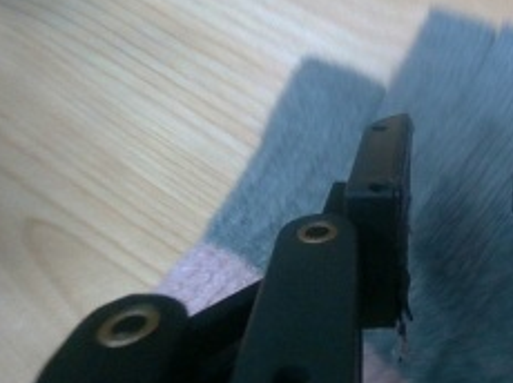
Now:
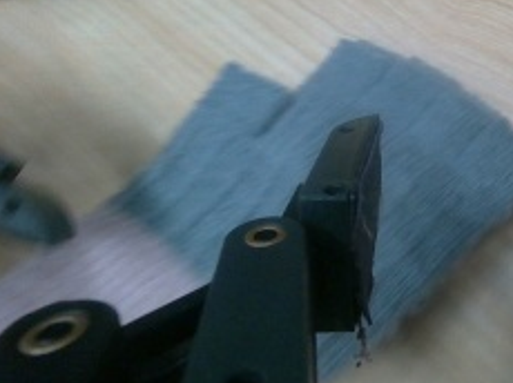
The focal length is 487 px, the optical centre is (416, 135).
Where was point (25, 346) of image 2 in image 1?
on the gripper
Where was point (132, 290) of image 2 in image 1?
hidden
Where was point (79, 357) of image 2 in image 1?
on the gripper
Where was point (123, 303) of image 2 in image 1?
hidden
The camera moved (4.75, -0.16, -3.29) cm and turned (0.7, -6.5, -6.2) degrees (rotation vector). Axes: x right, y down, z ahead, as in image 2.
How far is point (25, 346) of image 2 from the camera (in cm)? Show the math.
In image 1: it moves with the camera, so can't triangulate
Depth by eye: about 5.2 cm
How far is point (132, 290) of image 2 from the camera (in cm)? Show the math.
In image 1: hidden, so can't triangulate
Depth by eye: about 15.6 cm
